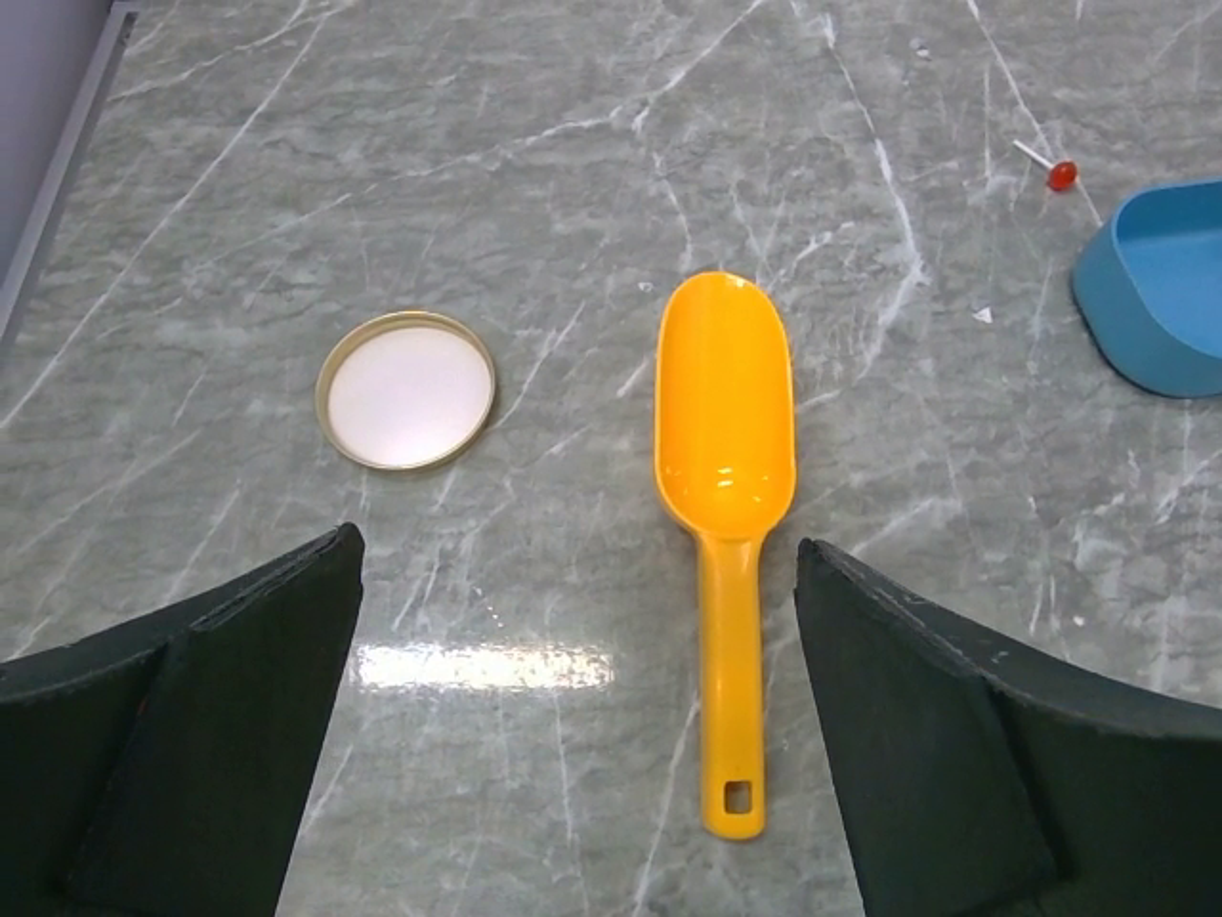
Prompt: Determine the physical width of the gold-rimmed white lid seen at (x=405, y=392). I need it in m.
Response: 0.09 meters.

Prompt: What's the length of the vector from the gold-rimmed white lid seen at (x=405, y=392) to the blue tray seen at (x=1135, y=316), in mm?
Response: 349 millimeters.

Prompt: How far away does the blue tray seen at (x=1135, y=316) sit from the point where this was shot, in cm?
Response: 35 centimeters.

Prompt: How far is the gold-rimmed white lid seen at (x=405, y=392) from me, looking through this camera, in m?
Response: 0.37 meters.

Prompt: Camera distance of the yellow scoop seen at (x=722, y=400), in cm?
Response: 33 centimeters.

